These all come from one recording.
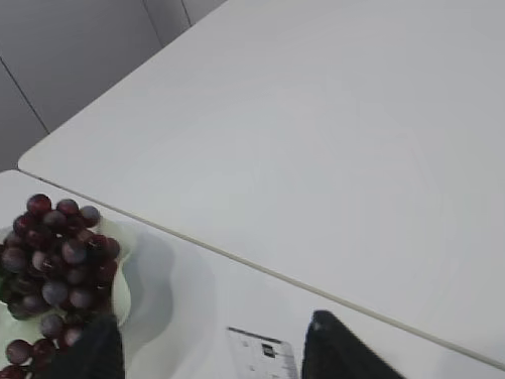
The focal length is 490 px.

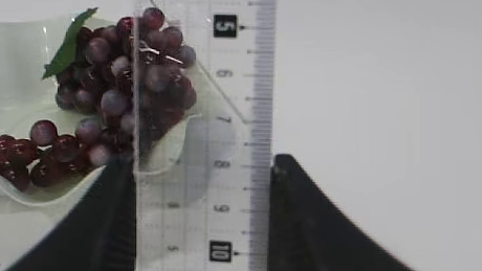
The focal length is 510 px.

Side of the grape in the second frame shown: left.
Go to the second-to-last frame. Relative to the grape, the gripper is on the right.
